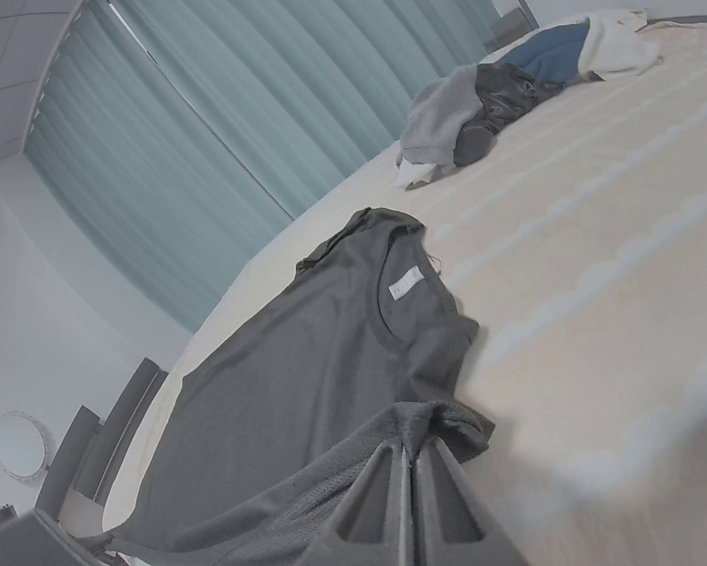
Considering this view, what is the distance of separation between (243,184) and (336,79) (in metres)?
0.824

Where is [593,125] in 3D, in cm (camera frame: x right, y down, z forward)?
(25.6, -18.3, 20.3)

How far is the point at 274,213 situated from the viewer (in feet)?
5.697

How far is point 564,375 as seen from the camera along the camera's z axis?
91mm

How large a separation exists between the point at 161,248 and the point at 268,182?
1078mm

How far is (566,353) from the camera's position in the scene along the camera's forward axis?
0.097m

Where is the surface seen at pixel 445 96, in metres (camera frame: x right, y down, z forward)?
(0.126, -0.279, 0.341)

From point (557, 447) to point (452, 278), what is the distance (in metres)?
0.141

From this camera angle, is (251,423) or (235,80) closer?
(251,423)

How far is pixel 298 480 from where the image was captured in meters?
0.132

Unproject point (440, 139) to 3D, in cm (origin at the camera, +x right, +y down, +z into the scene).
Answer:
(11.1, -19.7, 33.3)

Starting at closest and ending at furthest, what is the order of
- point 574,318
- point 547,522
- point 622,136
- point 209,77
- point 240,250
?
point 547,522 → point 574,318 → point 622,136 → point 209,77 → point 240,250

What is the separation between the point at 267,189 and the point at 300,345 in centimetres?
159.4

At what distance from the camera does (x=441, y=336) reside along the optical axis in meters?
0.134

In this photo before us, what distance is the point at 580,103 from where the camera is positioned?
0.260 meters

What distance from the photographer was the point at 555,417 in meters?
0.083

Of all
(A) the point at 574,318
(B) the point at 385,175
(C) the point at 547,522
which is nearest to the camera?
(C) the point at 547,522

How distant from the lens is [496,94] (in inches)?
14.09

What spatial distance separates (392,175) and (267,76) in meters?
1.218

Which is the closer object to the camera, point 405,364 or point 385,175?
point 405,364

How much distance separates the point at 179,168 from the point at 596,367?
210.3 centimetres

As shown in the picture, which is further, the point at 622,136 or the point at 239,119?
the point at 239,119

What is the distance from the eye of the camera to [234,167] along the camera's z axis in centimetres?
157.8
